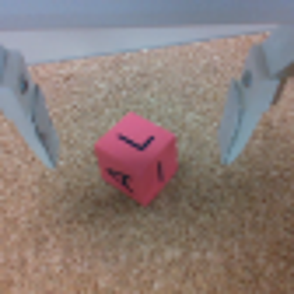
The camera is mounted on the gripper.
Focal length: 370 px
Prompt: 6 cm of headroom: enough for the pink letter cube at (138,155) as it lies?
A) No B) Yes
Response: B

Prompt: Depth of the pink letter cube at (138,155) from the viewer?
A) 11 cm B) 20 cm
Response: B

